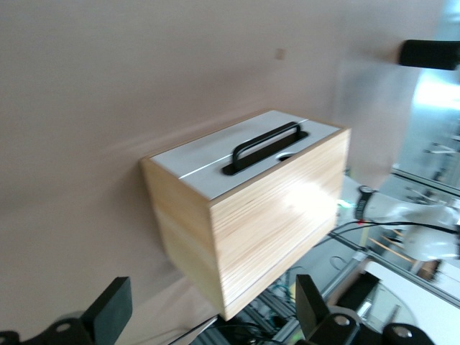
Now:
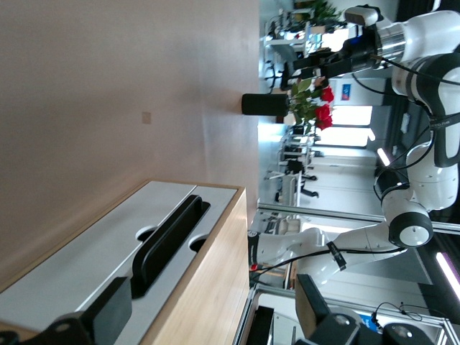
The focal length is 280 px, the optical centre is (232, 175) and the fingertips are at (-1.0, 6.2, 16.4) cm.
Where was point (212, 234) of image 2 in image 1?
[298, 154]
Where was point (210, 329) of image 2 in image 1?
[281, 225]
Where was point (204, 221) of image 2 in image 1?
[298, 144]
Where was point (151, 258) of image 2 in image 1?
[246, 157]
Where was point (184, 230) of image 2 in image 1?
[279, 146]
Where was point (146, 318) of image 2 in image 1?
[229, 186]
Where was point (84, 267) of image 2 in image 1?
[206, 152]
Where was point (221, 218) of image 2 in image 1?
[312, 146]
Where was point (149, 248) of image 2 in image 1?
[244, 146]
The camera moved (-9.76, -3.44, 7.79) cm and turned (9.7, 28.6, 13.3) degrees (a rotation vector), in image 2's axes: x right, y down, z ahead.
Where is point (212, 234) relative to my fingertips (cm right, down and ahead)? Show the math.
Same point in image 1: (298, 154)
Lens distortion: small
Without the rotation = (298, 154) rotated by (-9.7, -28.6, -13.3) degrees = (155, 204)
Shift in x = 155 − 212 = -57 px
Pixels from centre = 155 − 232 = -77 px
Depth = (focal length × move right − pixels from centre × move ahead) / shift = (280 × (-9.76) − (-77) × 7.79) / (-57) = (-2732.8 − (-599.83)) / (-57) = -2132.97 / (-57) = 37.4 cm
Right of the camera = (x − centre x) × depth / focal length = (212 − 232) × 37.4 / 280 = -2.7 cm
Down from the camera = (y − centre y) × depth / focal length = (234 − 175) × 37.4 / 280 = 7.9 cm
Offset = (right, down, depth) − fingertips = (-2.7, 7.9, 37.4) − (-1.0, 6.2, 16.4) = (-1.7, 1.7, 21.0) cm
If I closed now, would that point be between the fingertips? no
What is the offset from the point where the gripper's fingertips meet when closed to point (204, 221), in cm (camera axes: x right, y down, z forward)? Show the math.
Same point in image 1: (298, 144)
Lens distortion: small
Without the rotation = (298, 144) rotated by (-9.7, -28.6, -13.3) degrees = (153, 194)
Shift in x = 153 − 204 = -51 px
Pixels from centre = 153 − 232 = -79 px
Depth = (focal length × move right − pixels from centre × move ahead) / shift = (280 × (-9.76) − (-79) × 7.79) / (-51) = (-2732.8 − (-615.41)) / (-51) = -2117.39 / (-51) = 41.5 cm
Right of the camera = (x − centre x) × depth / focal length = (204 − 232) × 41.5 / 280 = -4.2 cm
Down from the camera = (y − centre y) × depth / focal length = (221 − 175) × 41.5 / 280 = 6.8 cm
Offset = (right, down, depth) − fingertips = (-4.2, 6.8, 41.5) − (-1.0, 6.2, 16.4) = (-3.2, 0.6, 25.1) cm
If I closed now, would that point be between the fingertips? no
